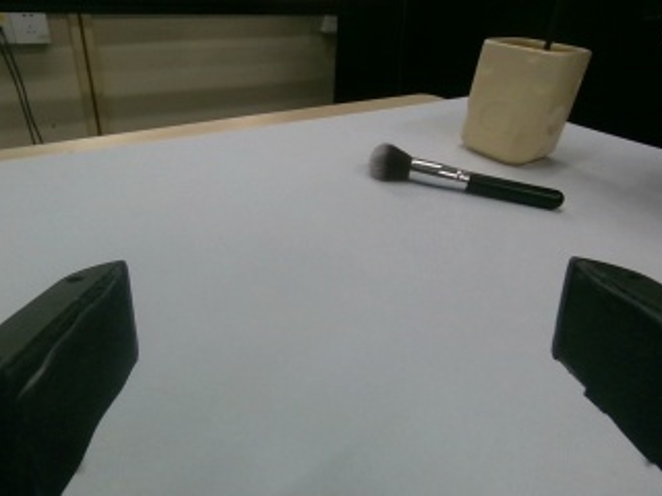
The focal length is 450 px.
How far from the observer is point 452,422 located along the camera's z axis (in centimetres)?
19.7

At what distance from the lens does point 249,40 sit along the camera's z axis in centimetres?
162.5

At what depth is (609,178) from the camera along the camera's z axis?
0.464 m

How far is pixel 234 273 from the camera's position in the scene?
0.884 feet

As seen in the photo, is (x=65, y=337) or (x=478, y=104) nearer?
(x=65, y=337)

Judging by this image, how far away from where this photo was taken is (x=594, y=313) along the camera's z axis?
0.275ft

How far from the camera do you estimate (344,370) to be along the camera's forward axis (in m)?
0.215

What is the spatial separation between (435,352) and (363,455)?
0.073m

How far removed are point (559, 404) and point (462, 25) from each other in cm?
129.1

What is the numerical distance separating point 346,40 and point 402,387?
1.387 meters

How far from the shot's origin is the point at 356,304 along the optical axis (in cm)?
25.7

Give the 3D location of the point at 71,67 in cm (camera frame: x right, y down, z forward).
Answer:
(-77.5, -54.1, 128.3)

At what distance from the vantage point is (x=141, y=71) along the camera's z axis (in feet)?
4.690

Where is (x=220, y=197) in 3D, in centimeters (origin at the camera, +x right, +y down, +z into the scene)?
(-8.8, -4.0, 35.0)

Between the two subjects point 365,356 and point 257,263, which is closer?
point 365,356

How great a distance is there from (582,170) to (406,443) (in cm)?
40.5

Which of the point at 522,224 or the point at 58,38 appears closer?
the point at 522,224
